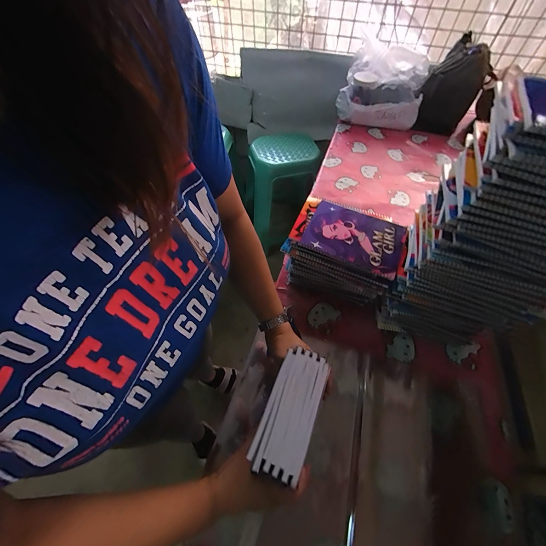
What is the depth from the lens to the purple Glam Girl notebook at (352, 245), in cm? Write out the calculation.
Opposite edges: (308, 223), (401, 256)
Real size parallel to the image plane: about 21.3 cm
Size in the image = sqrt((401 - 308)^2 + (256 - 223)^2) = 99 px
Focal length: about 260 px
Distance = focal length * real size / size in the image = 260 * 21.3 / 99 = 55.9 cm
